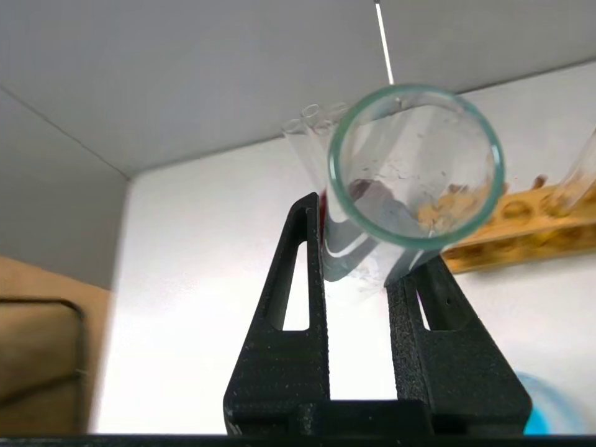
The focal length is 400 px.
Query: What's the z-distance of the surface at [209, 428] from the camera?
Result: 0.417 m
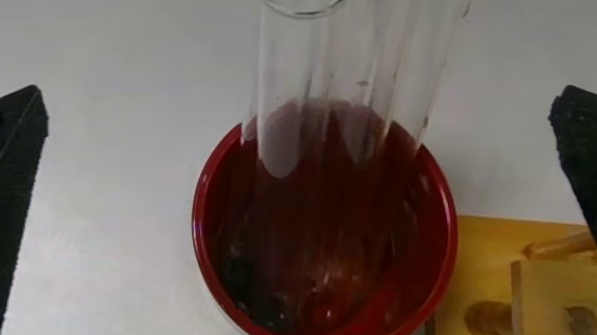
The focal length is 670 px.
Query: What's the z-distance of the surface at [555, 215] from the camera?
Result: 0.320 m
